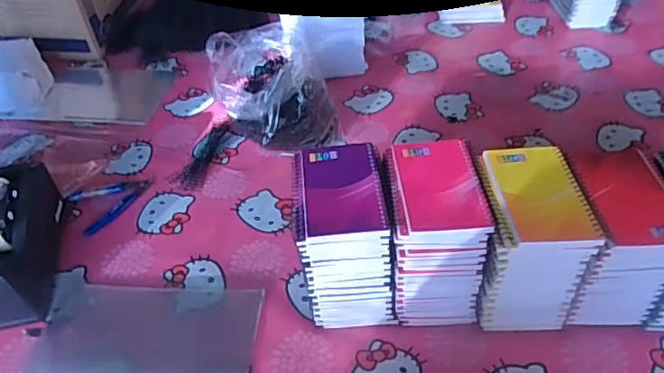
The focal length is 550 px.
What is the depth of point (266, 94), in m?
0.745
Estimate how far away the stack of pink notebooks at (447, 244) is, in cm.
61.4
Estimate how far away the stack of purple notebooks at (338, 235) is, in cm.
61.5
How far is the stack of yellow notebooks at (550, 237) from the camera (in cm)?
59.2
